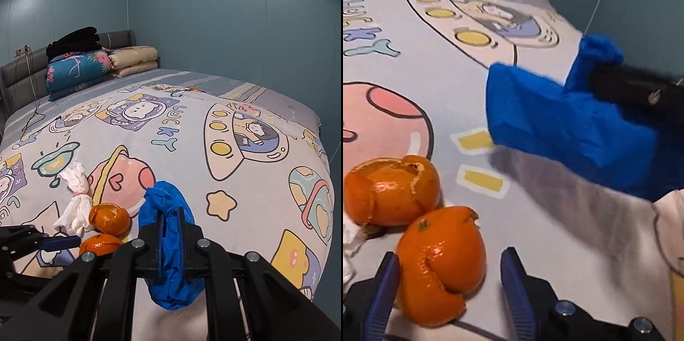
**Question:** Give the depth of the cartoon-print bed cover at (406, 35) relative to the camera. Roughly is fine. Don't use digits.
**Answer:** thirty-one centimetres

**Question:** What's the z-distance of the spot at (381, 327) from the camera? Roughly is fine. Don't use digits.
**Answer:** eight centimetres

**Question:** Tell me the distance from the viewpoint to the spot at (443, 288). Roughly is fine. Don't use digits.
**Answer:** twelve centimetres

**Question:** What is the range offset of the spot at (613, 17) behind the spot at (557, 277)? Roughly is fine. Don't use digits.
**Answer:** ninety-eight centimetres

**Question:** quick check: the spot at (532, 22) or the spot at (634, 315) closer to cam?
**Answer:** the spot at (634, 315)

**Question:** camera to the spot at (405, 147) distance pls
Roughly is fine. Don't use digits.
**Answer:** twenty centimetres

